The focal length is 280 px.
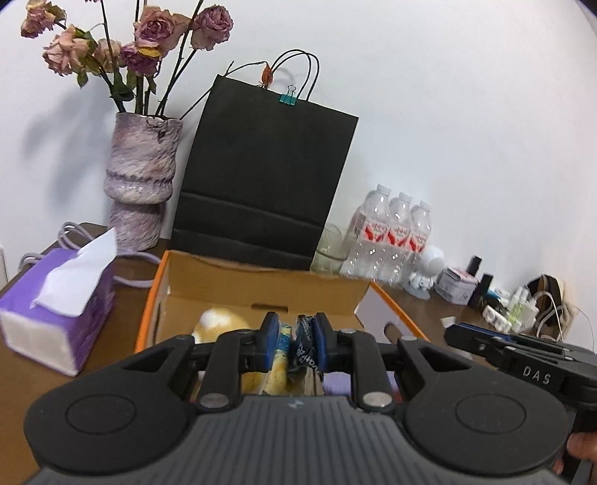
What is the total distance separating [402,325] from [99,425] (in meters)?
0.39

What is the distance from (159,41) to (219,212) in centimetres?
28.7

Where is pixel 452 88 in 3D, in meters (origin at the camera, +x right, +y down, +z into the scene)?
(0.388, -0.403, 0.529)

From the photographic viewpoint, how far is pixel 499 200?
0.68 metres

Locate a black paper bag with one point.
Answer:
(261, 187)

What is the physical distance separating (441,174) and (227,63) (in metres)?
0.56

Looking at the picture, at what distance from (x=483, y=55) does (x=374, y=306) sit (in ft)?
2.45

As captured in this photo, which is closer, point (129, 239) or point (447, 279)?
point (129, 239)

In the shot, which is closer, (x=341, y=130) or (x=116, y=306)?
(x=116, y=306)

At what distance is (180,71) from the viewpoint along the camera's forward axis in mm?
326

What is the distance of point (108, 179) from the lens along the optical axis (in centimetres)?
38.3

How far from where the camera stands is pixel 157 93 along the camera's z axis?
17.15 inches

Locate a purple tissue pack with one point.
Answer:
(56, 317)

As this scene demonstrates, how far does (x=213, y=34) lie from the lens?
282 mm

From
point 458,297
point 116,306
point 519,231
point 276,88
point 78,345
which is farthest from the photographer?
point 519,231

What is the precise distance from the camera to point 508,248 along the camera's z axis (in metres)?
0.77

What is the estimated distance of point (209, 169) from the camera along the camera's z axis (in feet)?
1.37

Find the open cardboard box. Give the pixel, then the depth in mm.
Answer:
[261,289], 403 mm

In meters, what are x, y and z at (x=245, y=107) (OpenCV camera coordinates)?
(-0.082, -0.228, 0.399)

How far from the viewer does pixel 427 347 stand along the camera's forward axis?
8.5 cm

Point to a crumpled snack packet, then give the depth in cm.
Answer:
[295, 349], 12.9 cm
